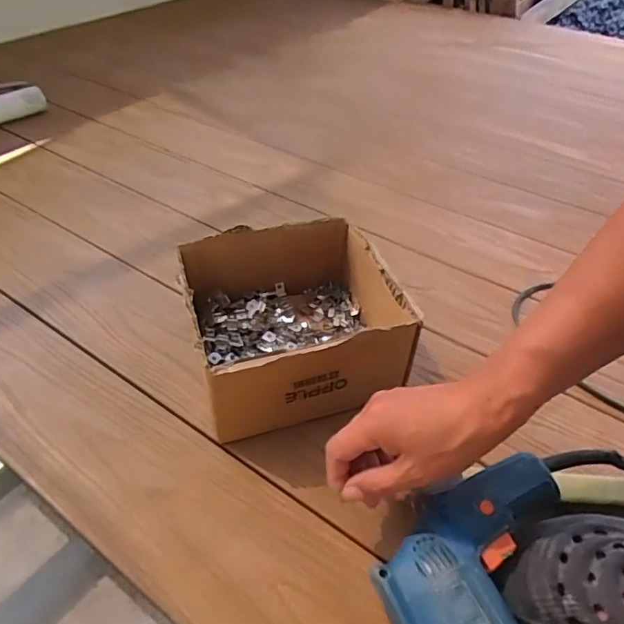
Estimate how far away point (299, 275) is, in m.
0.531
